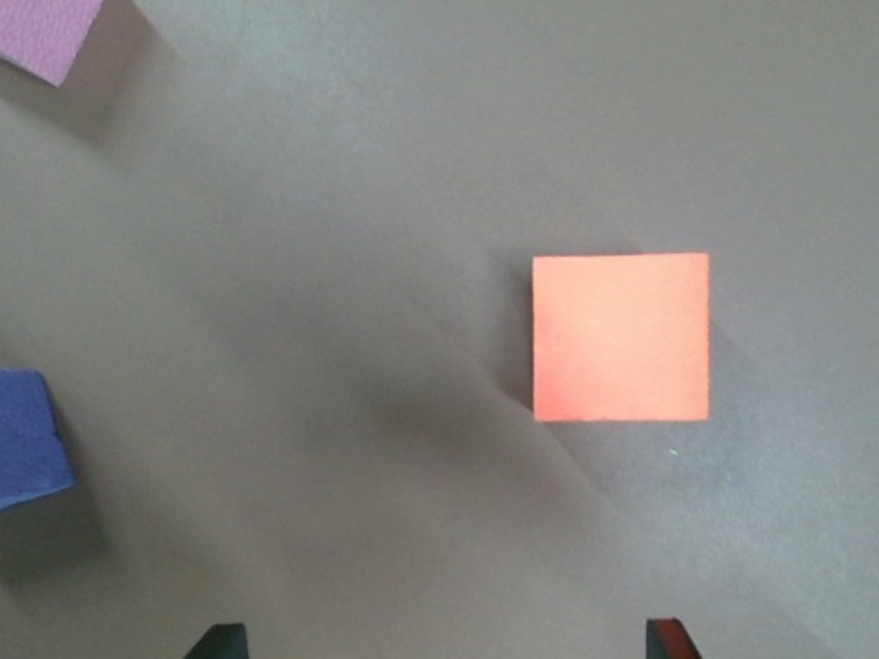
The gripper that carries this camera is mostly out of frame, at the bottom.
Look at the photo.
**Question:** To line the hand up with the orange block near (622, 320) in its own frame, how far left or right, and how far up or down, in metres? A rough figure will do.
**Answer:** Right: 0.06m, up: 0.07m.

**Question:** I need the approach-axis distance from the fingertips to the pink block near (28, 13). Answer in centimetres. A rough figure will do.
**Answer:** 16cm.

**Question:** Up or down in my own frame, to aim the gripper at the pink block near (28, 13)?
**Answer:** Up.

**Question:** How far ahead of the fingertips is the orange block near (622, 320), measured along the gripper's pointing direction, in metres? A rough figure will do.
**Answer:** 0.08m.

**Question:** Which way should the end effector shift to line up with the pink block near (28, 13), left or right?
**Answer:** Left.

